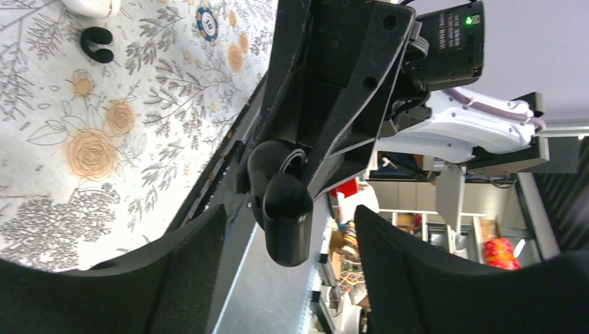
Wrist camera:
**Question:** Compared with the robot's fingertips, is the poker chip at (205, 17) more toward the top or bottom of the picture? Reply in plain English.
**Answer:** The poker chip at (205, 17) is closer to the top edge than the robot's fingertips.

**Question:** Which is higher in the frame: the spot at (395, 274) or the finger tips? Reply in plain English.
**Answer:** The finger tips are higher in the frame.

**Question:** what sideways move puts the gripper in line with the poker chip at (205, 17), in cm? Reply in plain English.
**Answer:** The horizontal offset in the image from the tool tip to the poker chip at (205, 17) is 11.1cm to the left.

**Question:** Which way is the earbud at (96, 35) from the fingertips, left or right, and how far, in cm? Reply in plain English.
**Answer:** The side offset from the fingertips to the earbud at (96, 35) works out to 15.3cm to the left.

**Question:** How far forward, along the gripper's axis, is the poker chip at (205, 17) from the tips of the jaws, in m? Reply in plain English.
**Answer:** For the fingertips to be even with the poker chip at (205, 17), the arm must advance 0.302m.

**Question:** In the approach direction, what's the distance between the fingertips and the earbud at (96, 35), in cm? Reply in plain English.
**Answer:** The fingertips would come level with the earbud at (96, 35) after a forward move of 14.6cm.

